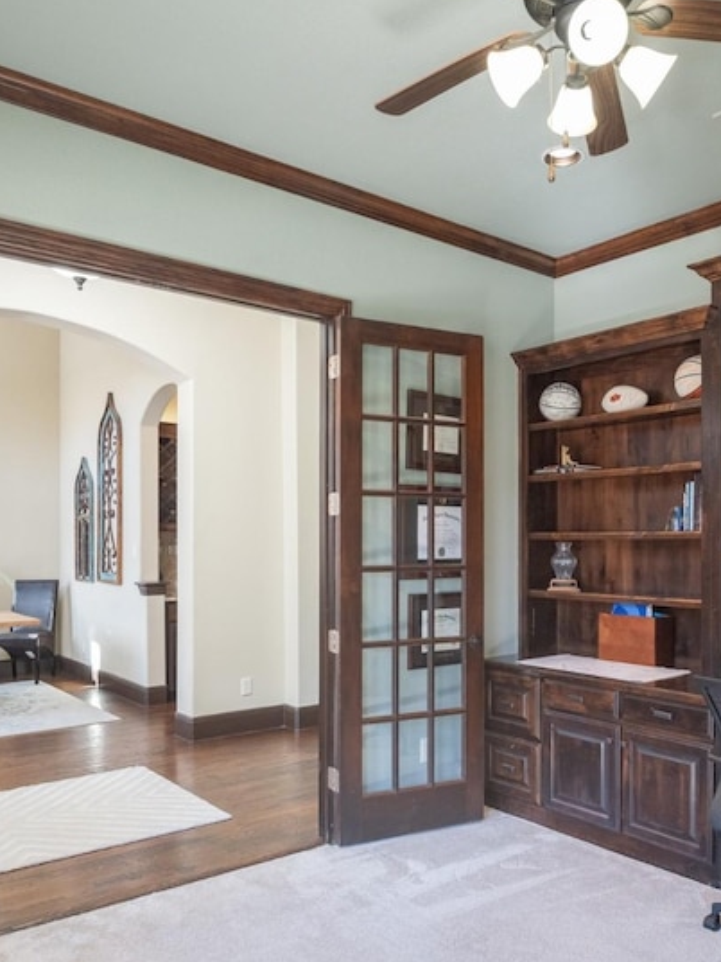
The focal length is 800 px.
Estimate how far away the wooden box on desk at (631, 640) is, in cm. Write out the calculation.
Edge pixels: (597, 638), (674, 642)
Physical size ≈ 38.4 cm
Apparent size = √((674 − 597)² + (642 − 638)²) = 77 px
Depth = focal length × physical size / apparent size = 800 × 38.4 / 77 = 399.0 cm
